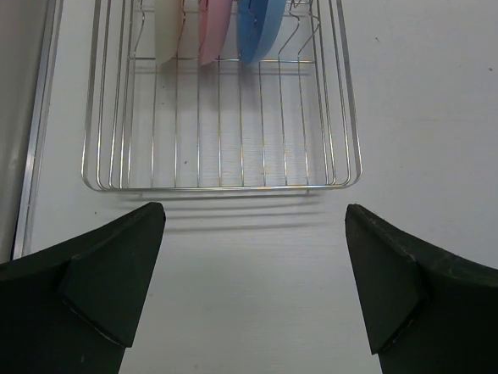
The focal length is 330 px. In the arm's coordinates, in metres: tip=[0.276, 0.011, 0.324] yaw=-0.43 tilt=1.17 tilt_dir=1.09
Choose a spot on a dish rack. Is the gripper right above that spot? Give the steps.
Dish rack: at (222, 188)
Spot straight below the gripper: (231, 250)
Offset right in the picture ≈ -0.016 m
Offset up in the picture ≈ 0.081 m
Picture right, in the arm's axes = (cos(yaw), sin(yaw)) = (cos(-0.43), sin(-0.43)) = (0.909, -0.417)
Picture up, in the arm's axes = (-sin(yaw), cos(yaw)) = (0.417, 0.909)
Move = offset right * picture right + offset up * picture up = -0.016 * (0.909, -0.417) + 0.081 * (0.417, 0.909) = (0.019, 0.080) m
New position = tip + move = (0.276, 0.011) + (0.019, 0.080) = (0.295, 0.091) m
Distance to move = sqrt(0.019^2 + 0.080^2) = 0.082 m
Lined up (within 0.02 m)? 0.082 >= 0.02, so no
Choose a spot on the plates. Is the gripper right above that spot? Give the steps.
Plates: at (218, 9)
Spot straight below the gripper: (231, 250)
Offset right in the picture ≈ -0.027 m
Offset up in the picture ≈ 0.241 m
Picture right, in the arm's axes = (cos(yaw), sin(yaw)) = (cos(-0.43), sin(-0.43)) = (0.909, -0.417)
Picture up, in the arm's axes = (-sin(yaw), cos(yaw)) = (0.417, 0.909)
Move = offset right * picture right + offset up * picture up = -0.027 * (0.909, -0.417) + 0.241 * (0.417, 0.909) = (0.076, 0.230) m
New position = tip + move = (0.276, 0.011) + (0.076, 0.230) = (0.352, 0.241) m
Distance to move = sqrt(0.076^2 + 0.230^2) = 0.242 m
Lined up (within 0.02 m)? 0.242 >= 0.02, so no
